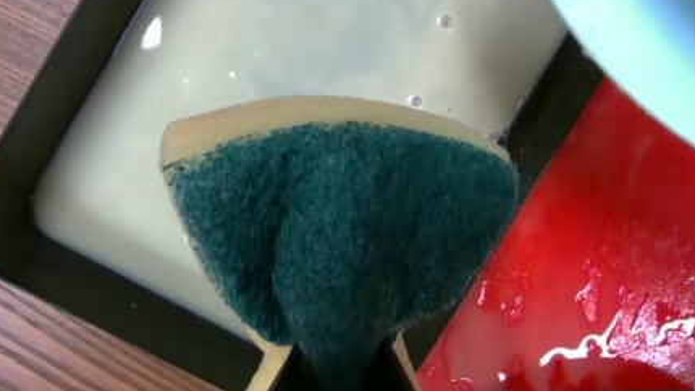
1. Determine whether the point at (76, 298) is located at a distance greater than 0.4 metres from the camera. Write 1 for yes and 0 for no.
0
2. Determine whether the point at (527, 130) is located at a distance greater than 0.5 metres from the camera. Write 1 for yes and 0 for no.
0
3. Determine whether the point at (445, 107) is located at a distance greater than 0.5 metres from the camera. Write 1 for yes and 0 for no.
0
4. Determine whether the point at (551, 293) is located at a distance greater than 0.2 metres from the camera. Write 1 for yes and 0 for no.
1
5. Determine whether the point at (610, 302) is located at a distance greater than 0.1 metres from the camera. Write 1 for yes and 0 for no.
1
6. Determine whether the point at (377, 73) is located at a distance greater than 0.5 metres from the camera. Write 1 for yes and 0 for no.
0
